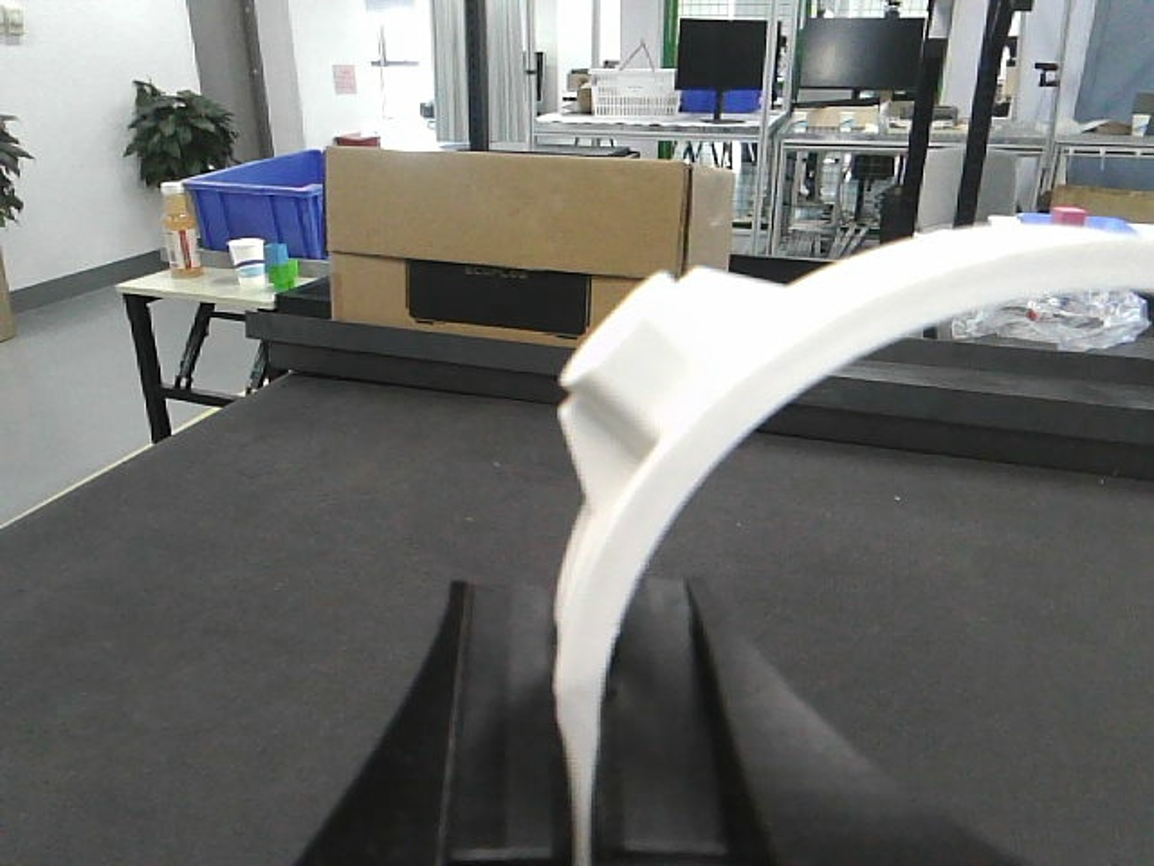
Measured along its longest side, the cardboard box @ x=518, y=248 is about 1.6 feet.
Looking through the camera, the orange bottle @ x=183, y=235 is about 5.7 feet away.
The camera is separated from the blue bin @ x=271, y=199 by 5.7 feet.
From the viewpoint of this photo, the cardboard box @ x=518, y=248 is 3.4 feet away.
The white cup @ x=246, y=251 and the blue bin @ x=271, y=199 sit about 0.4 feet from each other.
